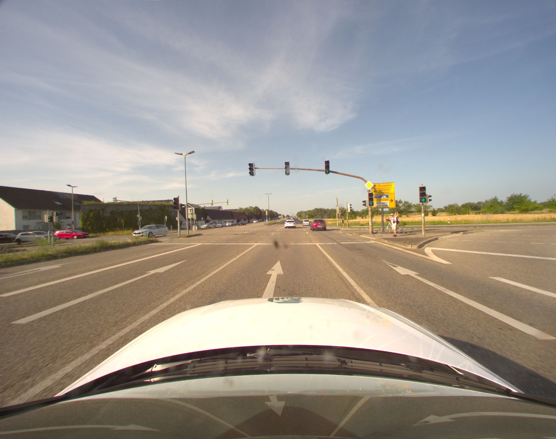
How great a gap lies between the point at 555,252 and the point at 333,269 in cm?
1053

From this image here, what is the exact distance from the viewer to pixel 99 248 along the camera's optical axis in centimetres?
1091

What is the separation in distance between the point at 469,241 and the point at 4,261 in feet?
72.4

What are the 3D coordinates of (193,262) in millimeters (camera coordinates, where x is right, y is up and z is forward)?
(-3296, -1616, 7734)

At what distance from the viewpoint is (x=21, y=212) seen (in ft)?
126

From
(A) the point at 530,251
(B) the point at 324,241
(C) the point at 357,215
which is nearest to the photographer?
(A) the point at 530,251

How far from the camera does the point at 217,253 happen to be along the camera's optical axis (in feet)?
32.6

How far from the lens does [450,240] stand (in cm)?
1337

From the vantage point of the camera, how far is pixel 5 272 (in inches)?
252

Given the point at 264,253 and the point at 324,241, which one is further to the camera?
the point at 324,241

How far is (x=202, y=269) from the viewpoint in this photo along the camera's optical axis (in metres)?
6.50

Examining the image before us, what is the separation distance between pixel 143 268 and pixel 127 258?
2554mm

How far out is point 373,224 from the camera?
4213cm

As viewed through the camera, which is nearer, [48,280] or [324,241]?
[48,280]

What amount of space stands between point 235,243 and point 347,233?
42.1ft

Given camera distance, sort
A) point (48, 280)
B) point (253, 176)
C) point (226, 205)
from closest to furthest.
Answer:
1. point (48, 280)
2. point (253, 176)
3. point (226, 205)

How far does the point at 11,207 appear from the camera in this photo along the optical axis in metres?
37.7

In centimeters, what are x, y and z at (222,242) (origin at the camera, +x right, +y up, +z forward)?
(-429, -170, 1493)

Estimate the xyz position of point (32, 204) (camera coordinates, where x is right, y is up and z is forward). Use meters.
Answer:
(-48.98, 2.60, 40.84)

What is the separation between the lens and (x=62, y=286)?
4970 millimetres

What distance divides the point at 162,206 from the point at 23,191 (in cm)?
2537

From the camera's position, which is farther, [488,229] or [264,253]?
[488,229]

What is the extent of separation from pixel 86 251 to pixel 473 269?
1559cm
